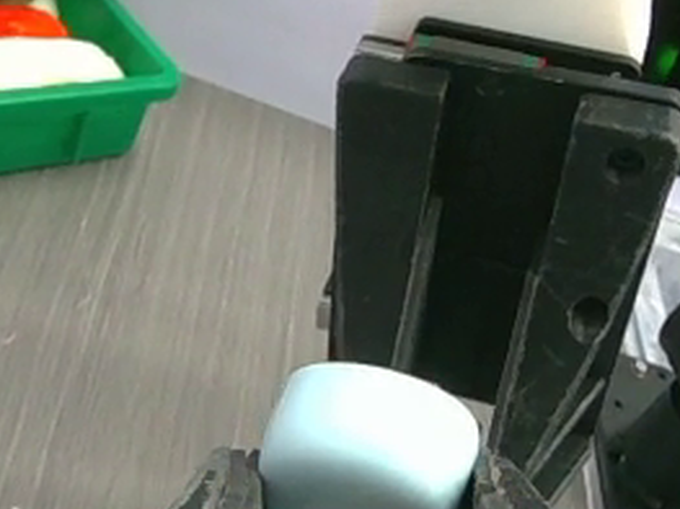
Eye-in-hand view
Less than 9 inches between the lens and the point at <678, 40>? Return JSON. Answer: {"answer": false}
Give me the depth of the point at <492, 161>. Measure in inches. Return JSON. Answer: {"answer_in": 8.8}
The point at <298, 313> to the point at <259, 417>, how far, in inches? Return JSON. Answer: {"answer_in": 3.3}
Give the 3D distance separating the point at <226, 236> and the point at <259, 215>. Measure in inches. Return JSON. Answer: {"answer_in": 1.4}
Check whether the distance from the camera to the point at <226, 236> is below 50 inches. Return JSON. Answer: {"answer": true}
I'd like to know how much farther the point at <259, 215> is than the point at <259, 417> from where the camera is. Measure in inches. Return JSON. Answer: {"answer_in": 4.8}
3 inches: is the point at <298, 404> farther than that from the camera? Return JSON. Answer: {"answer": true}
